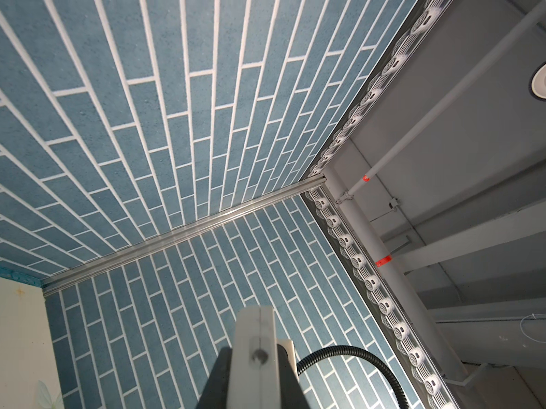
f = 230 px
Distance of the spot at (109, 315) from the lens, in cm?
56.7

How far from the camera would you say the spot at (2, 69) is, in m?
0.213

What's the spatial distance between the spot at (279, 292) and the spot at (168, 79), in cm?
60.8

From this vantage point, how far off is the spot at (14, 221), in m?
0.352

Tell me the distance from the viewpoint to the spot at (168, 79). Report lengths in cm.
31.3

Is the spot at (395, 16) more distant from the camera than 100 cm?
No

